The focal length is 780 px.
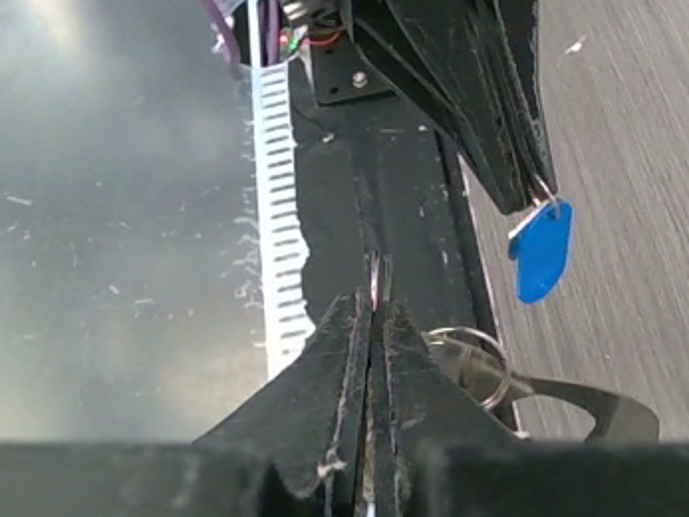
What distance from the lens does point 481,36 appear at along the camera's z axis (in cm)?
20.7

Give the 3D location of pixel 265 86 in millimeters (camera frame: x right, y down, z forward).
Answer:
(-59, -130, 585)

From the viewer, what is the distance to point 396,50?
235 mm

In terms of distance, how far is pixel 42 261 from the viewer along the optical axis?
1.795 feet

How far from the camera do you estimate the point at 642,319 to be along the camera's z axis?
44.0 centimetres

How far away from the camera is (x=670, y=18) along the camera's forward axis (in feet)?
1.781

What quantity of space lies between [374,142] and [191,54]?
182 millimetres

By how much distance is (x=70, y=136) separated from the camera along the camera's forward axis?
23.68 inches

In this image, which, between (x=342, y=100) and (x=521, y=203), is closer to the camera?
(x=521, y=203)

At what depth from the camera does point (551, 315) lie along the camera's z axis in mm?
453

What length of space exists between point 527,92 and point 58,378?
386 mm

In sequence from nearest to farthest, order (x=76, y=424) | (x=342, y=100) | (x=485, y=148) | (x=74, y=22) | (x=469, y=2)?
(x=469, y=2) < (x=485, y=148) < (x=76, y=424) < (x=342, y=100) < (x=74, y=22)

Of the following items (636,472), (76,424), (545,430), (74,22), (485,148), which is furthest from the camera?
(74,22)

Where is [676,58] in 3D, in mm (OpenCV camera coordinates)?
(232, -140, 525)

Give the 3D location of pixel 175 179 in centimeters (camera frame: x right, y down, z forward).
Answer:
(-12.0, -5.6, 55.9)

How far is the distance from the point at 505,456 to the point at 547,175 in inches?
8.23

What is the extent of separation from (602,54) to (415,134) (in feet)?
0.481

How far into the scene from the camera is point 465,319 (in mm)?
464

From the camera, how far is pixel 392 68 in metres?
0.252

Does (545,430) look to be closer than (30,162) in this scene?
Yes

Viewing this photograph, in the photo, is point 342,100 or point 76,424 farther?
point 342,100

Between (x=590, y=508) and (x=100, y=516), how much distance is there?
21mm

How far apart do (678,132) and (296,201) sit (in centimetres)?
25.7
